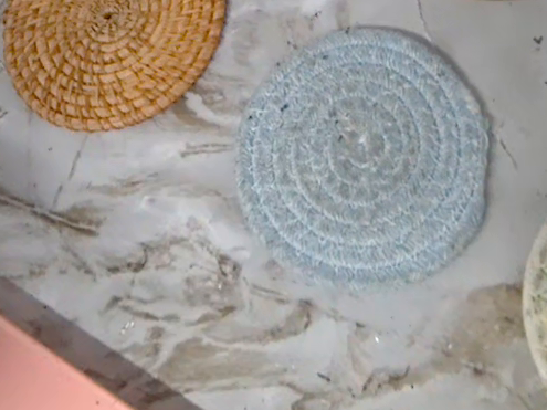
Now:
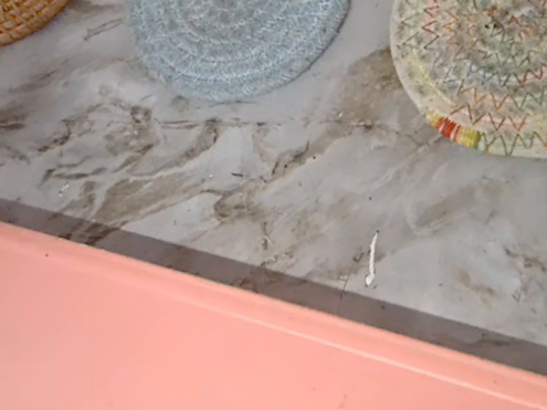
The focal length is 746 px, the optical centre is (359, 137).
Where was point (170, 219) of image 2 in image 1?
[241, 404]
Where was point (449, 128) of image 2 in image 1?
out of view
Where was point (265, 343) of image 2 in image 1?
out of view
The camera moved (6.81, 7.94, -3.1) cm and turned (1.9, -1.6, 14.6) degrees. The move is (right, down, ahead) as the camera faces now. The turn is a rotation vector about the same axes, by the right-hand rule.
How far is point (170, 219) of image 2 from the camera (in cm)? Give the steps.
In image 1: (241, 404)
Lens distortion: small, but non-square pixels can throw off triangulation
Depth by eye: about 31.2 cm
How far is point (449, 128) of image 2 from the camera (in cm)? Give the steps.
In image 1: out of view, so can't triangulate
Depth by eye: about 28.6 cm
